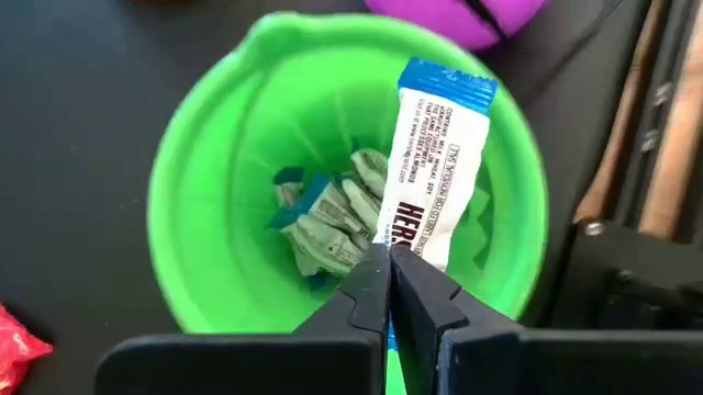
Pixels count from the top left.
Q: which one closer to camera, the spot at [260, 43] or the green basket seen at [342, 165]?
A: spot at [260, 43]
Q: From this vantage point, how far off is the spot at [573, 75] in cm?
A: 28.5
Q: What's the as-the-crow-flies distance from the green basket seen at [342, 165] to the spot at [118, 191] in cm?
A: 19.7
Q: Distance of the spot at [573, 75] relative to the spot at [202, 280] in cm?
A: 30.8
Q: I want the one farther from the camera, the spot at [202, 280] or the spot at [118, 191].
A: spot at [118, 191]
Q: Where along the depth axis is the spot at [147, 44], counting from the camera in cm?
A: 30.7
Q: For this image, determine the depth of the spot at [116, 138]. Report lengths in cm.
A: 30.0
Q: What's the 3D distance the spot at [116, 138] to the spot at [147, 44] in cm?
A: 8.6
